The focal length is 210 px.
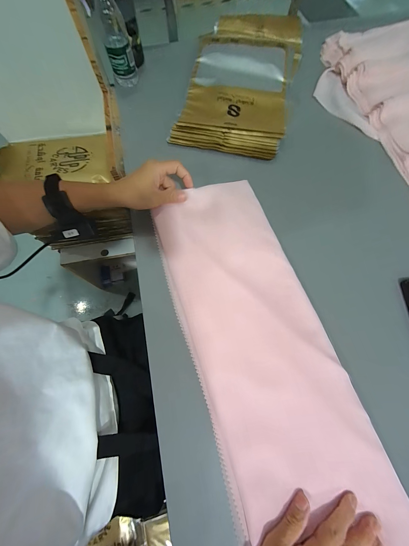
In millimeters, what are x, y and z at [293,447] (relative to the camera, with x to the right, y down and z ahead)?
(123, 241, 296)

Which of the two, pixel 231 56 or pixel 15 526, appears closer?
pixel 15 526

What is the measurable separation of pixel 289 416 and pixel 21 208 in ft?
1.712

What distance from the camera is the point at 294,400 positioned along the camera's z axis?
0.308 metres

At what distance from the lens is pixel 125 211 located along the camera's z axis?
69.9 cm

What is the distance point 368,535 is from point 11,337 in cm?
49.2

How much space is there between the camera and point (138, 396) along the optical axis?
14.90 inches

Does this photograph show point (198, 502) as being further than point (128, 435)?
No

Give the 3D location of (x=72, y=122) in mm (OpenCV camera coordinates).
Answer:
(-397, -453, 645)

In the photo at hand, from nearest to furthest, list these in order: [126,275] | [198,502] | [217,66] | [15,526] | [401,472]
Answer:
1. [15,526]
2. [198,502]
3. [401,472]
4. [217,66]
5. [126,275]

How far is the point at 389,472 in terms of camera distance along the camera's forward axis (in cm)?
27.5

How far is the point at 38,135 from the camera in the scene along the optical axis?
0.652 metres

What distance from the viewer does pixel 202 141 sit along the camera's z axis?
482 mm

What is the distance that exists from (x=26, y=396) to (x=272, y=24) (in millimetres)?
981

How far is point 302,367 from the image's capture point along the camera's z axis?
0.314 metres

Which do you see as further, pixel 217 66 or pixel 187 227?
pixel 217 66

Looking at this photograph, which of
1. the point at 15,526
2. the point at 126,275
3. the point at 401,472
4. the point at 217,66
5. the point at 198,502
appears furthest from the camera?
the point at 126,275

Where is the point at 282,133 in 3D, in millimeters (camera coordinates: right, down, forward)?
(172, -304, 468)

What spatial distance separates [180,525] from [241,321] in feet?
0.908

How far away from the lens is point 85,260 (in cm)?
80.4

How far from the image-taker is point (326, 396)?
0.302 metres

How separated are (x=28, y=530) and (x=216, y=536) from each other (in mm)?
221

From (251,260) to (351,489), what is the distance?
0.337 metres
